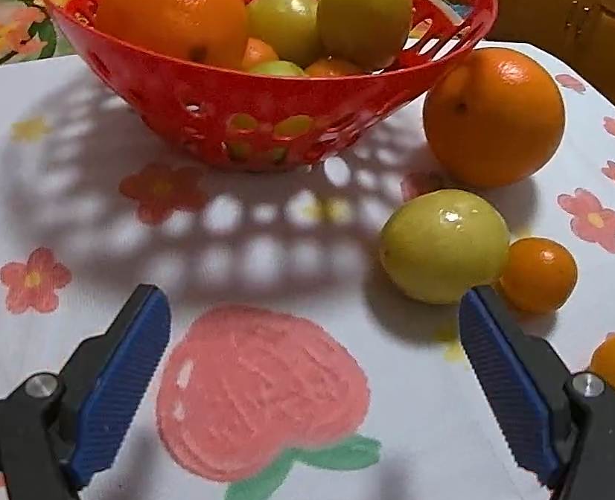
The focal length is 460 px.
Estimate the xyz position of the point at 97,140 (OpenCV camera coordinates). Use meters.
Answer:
(-0.120, -0.059, 0.237)

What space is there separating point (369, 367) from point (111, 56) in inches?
6.00

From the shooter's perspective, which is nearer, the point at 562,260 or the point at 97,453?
the point at 97,453

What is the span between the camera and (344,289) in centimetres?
20.0

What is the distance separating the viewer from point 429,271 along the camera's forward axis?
0.171 m

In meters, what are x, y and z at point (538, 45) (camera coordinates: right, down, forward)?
(0.874, -0.736, 1.427)

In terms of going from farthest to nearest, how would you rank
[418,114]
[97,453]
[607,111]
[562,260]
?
[607,111], [418,114], [562,260], [97,453]

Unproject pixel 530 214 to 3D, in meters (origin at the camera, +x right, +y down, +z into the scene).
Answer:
(0.131, -0.017, 0.247)

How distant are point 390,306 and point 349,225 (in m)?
0.049

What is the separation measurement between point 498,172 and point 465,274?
0.081m

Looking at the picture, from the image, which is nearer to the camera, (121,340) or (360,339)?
(121,340)

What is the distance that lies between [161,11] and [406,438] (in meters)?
0.196

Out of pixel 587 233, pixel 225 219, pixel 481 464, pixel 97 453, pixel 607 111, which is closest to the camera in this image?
pixel 97 453

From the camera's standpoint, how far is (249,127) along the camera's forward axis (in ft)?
0.587

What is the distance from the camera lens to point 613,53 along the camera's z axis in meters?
1.129

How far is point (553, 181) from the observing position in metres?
0.271

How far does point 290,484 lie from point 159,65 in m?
0.148

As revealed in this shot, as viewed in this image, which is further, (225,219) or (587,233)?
(587,233)

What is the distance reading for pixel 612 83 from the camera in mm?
1173

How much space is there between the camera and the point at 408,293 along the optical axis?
0.607ft

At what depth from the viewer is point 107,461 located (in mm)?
74

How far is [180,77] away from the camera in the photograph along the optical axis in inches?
5.54

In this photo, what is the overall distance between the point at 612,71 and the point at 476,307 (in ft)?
4.994
